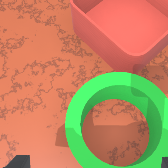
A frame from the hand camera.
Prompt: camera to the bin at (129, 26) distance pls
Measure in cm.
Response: 29.7 cm.

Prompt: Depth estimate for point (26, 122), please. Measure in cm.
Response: 25.8 cm.

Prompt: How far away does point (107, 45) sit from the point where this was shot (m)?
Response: 0.246 m.

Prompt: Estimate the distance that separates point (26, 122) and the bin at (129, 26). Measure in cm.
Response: 17.9 cm.

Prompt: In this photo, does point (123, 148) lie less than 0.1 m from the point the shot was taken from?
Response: No.

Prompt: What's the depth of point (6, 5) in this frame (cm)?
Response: 31.7 cm.

